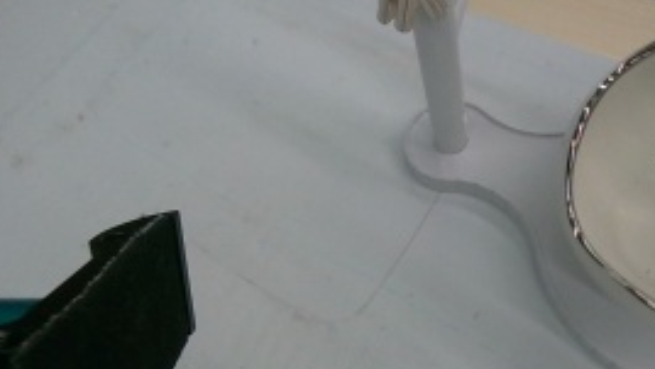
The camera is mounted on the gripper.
whats closer to the camera the spot at (248,182) or the spot at (624,94)
Answer in JSON. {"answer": "spot at (624,94)"}
Estimate the distance between the camera and the spot at (272,123). [inches] Answer in JSON. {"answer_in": 14.8}
Length of the straight line joining the spot at (653,125) and the spot at (521,89) in inches? Answer in JSON. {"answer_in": 4.1}
Guess how far the spot at (521,89) is from the lens. [inches] Answer in JSON. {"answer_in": 13.2}
What is the distance between the spot at (624,94) and the spot at (248,182), measured point to point in inches? Answer in JSON. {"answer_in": 9.1}
Which lies at the greater depth: the spot at (653,125) or the spot at (580,57)? Answer in JSON. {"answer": "spot at (580,57)"}
Depth to the spot at (262,248), please. [inches] Answer in JSON. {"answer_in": 13.1}
